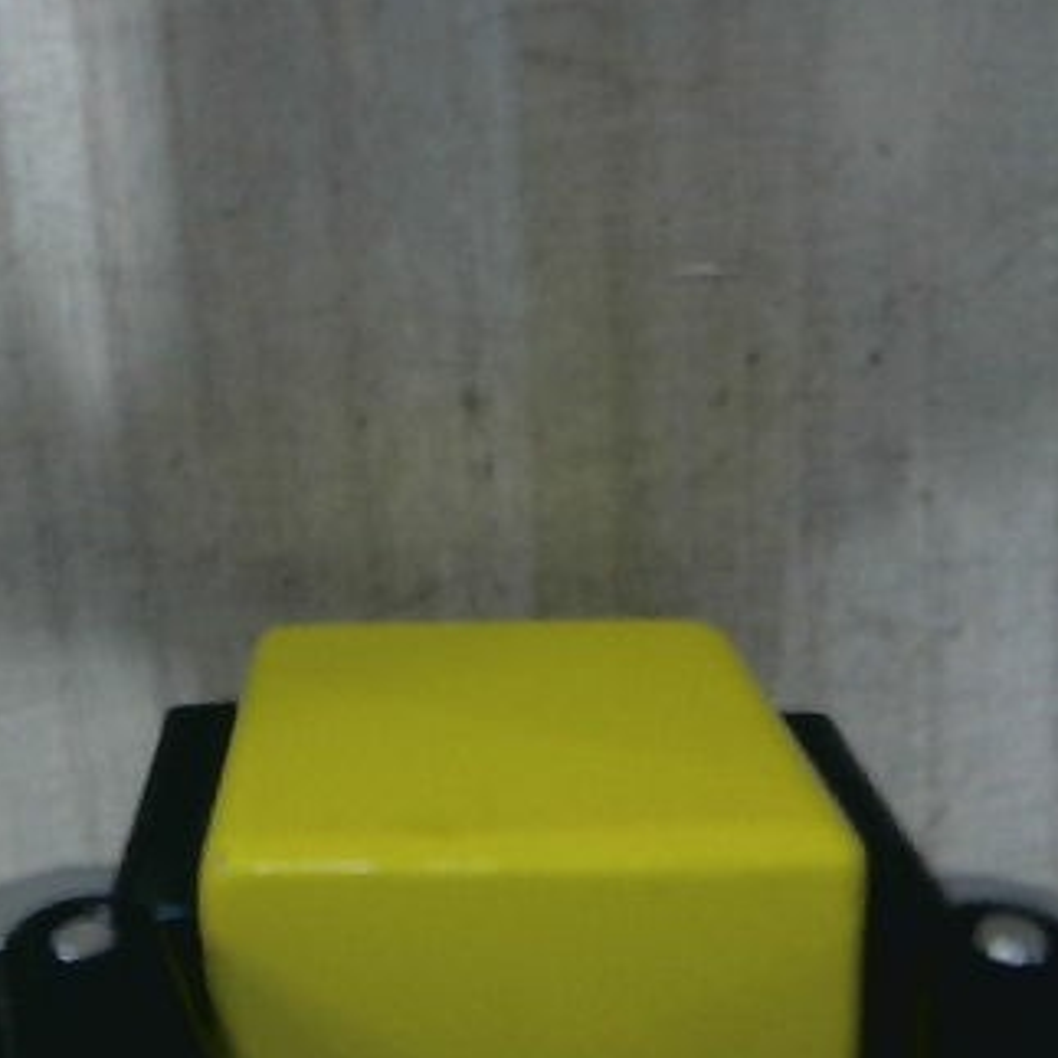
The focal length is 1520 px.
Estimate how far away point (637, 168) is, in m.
0.154
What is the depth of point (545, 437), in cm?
16.1
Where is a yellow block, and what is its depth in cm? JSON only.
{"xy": [519, 856], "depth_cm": 11.6}
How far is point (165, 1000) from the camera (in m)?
0.104
